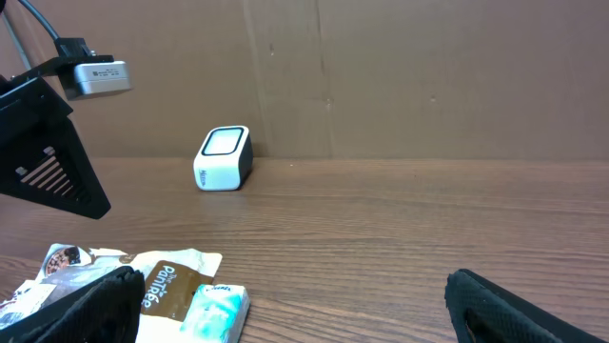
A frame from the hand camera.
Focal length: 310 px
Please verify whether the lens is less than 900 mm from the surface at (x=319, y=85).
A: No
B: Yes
B: Yes
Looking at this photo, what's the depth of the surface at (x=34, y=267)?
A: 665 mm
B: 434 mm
B: 434 mm
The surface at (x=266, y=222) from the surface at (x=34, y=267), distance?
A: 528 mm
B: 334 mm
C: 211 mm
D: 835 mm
B: 334 mm
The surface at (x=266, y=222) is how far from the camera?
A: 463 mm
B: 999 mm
A: 463 mm
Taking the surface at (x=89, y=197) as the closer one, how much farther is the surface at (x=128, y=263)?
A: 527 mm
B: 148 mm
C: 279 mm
B: 148 mm
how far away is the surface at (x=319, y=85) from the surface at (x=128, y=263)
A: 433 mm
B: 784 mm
A: 433 mm
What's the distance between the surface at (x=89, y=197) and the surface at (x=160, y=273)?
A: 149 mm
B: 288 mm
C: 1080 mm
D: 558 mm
A: 149 mm
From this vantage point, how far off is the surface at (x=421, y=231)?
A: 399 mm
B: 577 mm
A: 399 mm
